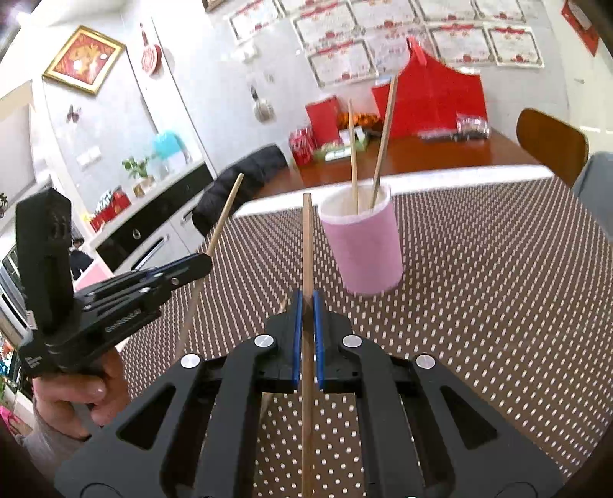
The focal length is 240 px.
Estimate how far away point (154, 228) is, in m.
1.05
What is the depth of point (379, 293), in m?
0.27
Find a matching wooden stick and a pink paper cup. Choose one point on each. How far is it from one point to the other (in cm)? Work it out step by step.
Matching wooden stick: pixel (377, 173), depth ≈ 25.4 cm
Pink paper cup: pixel (364, 241), depth ≈ 22.8 cm
Offset in the image plane ≈ 7.9 cm
Depth offset = 25.4 - 22.8 = 2.6 cm
Distance = √(offset in the image plane² + depth offset²) = √(7.9² + 2.6²) = 8.3 cm
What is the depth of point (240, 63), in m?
0.93
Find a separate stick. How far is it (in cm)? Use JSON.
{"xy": [307, 210], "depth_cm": 16.2}
